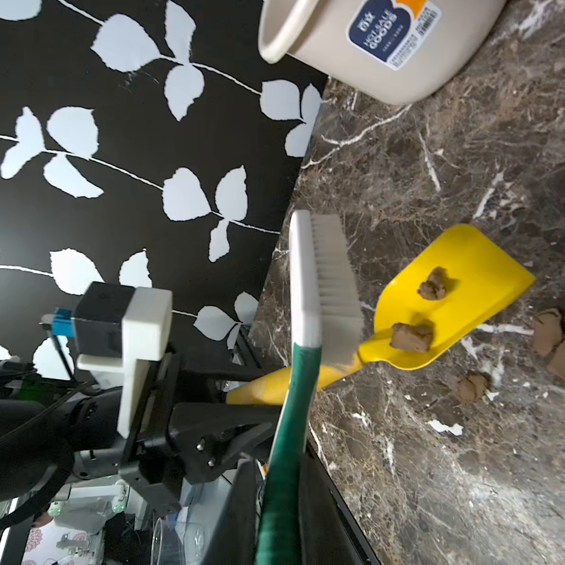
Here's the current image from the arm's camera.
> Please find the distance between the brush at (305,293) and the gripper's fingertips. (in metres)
The brush at (305,293) sits 0.062 m from the gripper's fingertips.
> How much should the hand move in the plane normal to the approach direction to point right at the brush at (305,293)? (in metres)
The in-plane displacement from the gripper axis to the brush at (305,293) amounts to 0.011 m right and 0.029 m up.
